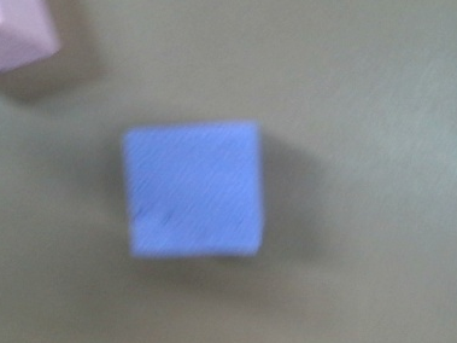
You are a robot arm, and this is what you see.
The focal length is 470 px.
Judging by the image, how wide do you think the purple block is?
A: 3.3 centimeters
B: 22.9 centimeters
C: 12.1 centimeters
D: 6.3 centimeters

D

What depth would a depth sensor at the camera report for the purple block?
A: 21.6 centimeters
B: 11.0 centimeters
C: 2.8 centimeters
D: 5.6 centimeters

A

